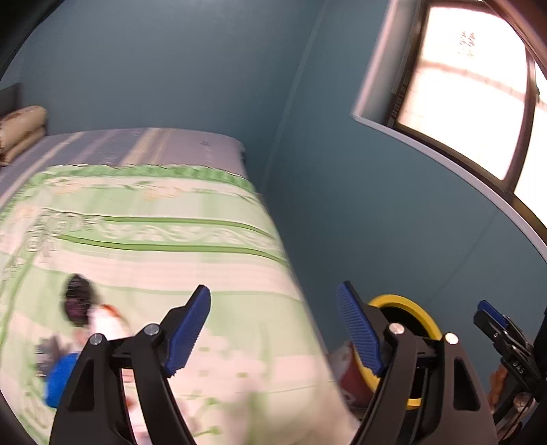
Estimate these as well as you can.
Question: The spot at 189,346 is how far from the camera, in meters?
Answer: Around 0.08 m

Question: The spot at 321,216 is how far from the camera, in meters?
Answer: Around 0.95 m

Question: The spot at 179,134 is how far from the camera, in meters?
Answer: Around 1.14 m

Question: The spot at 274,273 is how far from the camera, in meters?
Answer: Around 0.41 m

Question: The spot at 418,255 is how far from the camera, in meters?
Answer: Around 0.48 m

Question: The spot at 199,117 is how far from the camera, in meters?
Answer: Around 1.26 m

